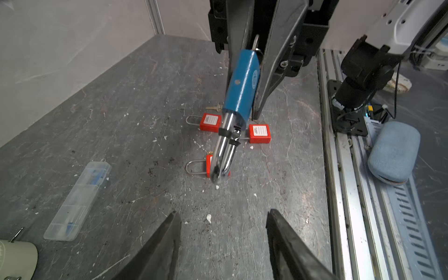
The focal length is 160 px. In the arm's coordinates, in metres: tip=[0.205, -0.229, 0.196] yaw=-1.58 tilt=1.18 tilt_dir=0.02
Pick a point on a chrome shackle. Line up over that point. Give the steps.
Chrome shackle: pixel (222, 155)
Spot straight below the gripper: (228, 256)
Gap right in the picture ~ 0.002 m
Gap up in the picture ~ 0.023 m
Picture right, in the arm's axes = (cos(yaw), sin(yaw)) = (cos(-1.58), sin(-1.58)) = (-0.009, -1.000)
Picture up, in the arm's axes = (-sin(yaw), cos(yaw)) = (1.000, -0.009)
Move = gap right * picture right + gap up * picture up = 0.002 * (-0.009, -1.000) + 0.023 * (1.000, -0.009) = (0.023, -0.002) m
Goal = tip + move = (0.205, -0.229) + (0.023, -0.002) = (0.228, -0.231) m
Distance to move = sqrt(0.023**2 + (-0.002)**2) = 0.023 m
Already lined up (within 0.02 m)? 0.023 >= 0.02, so no
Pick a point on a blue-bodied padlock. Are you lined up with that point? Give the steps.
Blue-bodied padlock: pixel (242, 82)
Spot straight below the gripper: (228, 256)
Gap right in the picture ~ 0.015 m
Gap up in the picture ~ 0.051 m
Picture right, in the arm's axes = (cos(yaw), sin(yaw)) = (cos(-1.58), sin(-1.58)) = (-0.009, -1.000)
Picture up, in the arm's axes = (-sin(yaw), cos(yaw)) = (1.000, -0.009)
Move = gap right * picture right + gap up * picture up = 0.015 * (-0.009, -1.000) + 0.051 * (1.000, -0.009) = (0.051, -0.015) m
Goal = tip + move = (0.205, -0.229) + (0.051, -0.015) = (0.256, -0.244) m
Distance to move = sqrt(0.051**2 + (-0.015)**2) = 0.053 m
Lined up (within 0.02 m)? 0.053 >= 0.02, so no
